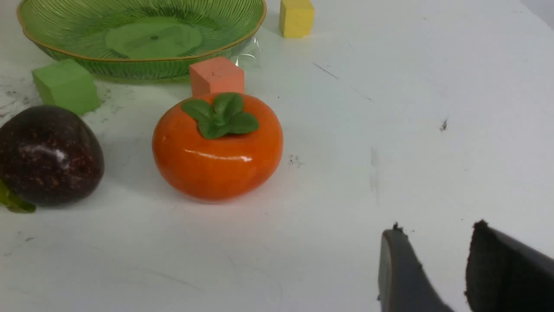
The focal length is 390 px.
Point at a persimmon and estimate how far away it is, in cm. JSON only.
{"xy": [218, 132], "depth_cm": 24.8}
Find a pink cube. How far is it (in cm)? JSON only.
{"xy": [216, 75], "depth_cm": 33.9}
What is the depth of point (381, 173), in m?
0.315
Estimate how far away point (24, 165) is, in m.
0.233
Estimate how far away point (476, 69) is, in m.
0.452
